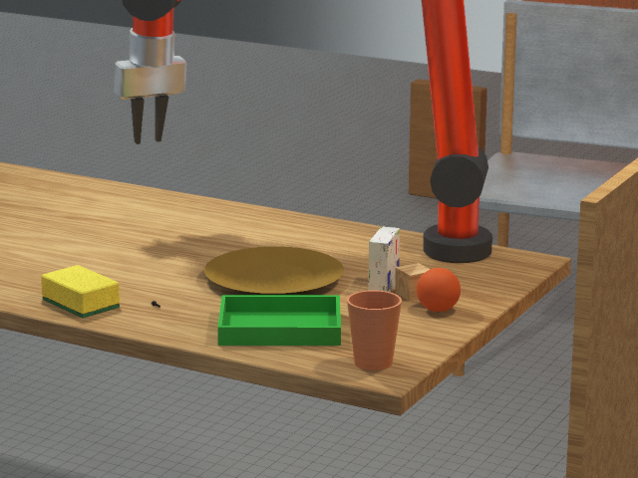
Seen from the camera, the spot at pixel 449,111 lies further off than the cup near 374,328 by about 0.40 metres.
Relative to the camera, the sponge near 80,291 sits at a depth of 2.67 metres.
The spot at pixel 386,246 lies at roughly 2.74 metres from the camera.
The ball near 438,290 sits 2.67 metres from the camera.
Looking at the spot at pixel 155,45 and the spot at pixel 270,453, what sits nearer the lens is the spot at pixel 155,45.
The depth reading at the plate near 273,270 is 2.87 metres.
